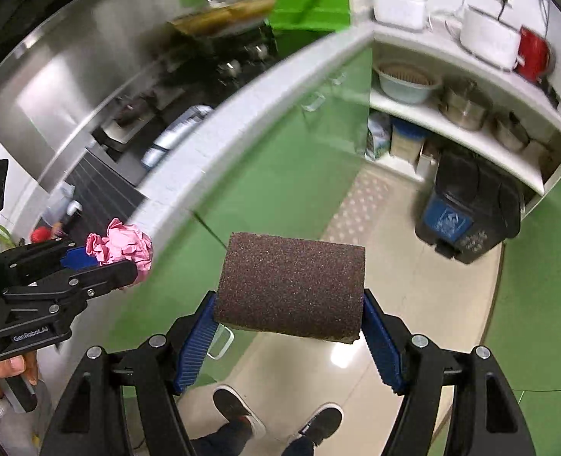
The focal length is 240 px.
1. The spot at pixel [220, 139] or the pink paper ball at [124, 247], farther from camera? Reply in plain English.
Ranking the spot at pixel [220, 139] and the pink paper ball at [124, 247] by depth, the farther comes out as the spot at pixel [220, 139].
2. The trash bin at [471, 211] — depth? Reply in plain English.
The distance between the lens and the trash bin at [471, 211] is 61.4 cm.
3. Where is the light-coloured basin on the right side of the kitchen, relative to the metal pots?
The basin is on the shelf under the counter, next to the metal pots.
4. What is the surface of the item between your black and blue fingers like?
Speckled and grainy
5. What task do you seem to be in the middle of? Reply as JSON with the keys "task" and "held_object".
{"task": "holding or carrying a block in a kitchen", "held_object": "brown sponge-like block"}
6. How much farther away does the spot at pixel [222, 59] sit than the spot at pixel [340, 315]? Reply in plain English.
The difference in camera distance, the spot at pixel [222, 59] minus the spot at pixel [340, 315], is 41.7 cm.
